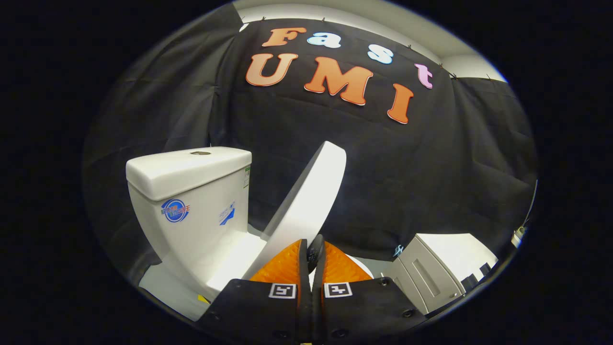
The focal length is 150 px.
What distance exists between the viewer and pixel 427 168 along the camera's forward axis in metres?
0.962

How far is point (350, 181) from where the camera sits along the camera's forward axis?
1.068 m

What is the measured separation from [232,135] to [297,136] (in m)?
0.523

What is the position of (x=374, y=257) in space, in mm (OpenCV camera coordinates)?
(640, 947, 1251)

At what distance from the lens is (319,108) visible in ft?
3.067

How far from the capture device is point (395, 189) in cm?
104.7

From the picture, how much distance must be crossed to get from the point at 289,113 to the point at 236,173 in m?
0.728

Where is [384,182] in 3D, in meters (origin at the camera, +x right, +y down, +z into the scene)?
(0.542, 0.059, 1.042)

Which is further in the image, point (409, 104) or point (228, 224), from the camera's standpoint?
point (409, 104)

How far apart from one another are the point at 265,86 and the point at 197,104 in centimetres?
55.6

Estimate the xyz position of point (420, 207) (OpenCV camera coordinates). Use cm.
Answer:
(95.3, 31.7, 106.1)

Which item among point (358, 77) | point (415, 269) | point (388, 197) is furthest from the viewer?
point (388, 197)

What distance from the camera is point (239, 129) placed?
1.035 meters

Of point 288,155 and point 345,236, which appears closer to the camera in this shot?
point 288,155

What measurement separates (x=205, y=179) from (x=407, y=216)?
140.8 centimetres

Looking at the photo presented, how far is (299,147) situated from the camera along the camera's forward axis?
1.031 metres

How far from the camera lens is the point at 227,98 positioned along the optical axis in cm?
96.0

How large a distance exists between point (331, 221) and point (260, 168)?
730mm

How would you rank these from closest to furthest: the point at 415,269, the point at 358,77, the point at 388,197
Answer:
the point at 415,269
the point at 358,77
the point at 388,197

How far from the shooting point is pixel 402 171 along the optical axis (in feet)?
3.280

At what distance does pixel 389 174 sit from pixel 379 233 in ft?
2.063

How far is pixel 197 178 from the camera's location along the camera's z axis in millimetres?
227
